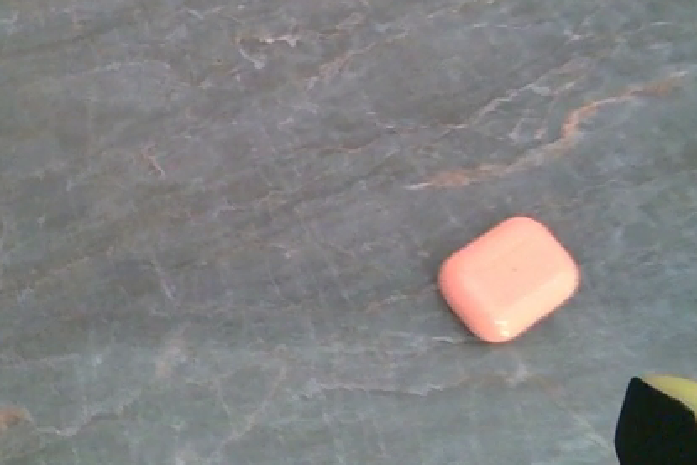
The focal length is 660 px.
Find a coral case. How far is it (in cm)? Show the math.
Pixel: (509, 277)
Edge pixels: (457, 315), (559, 241)
Size in pixels = √((559 - 457)² + (315 - 241)²) = 126 px
True size ≈ 6.0 cm
Distance = focal length · true size / size in pixels = 660 · 6.0 / 126 = 31.4 cm
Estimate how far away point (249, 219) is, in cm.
33.2
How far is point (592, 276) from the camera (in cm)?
31.6
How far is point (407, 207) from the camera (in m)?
0.334
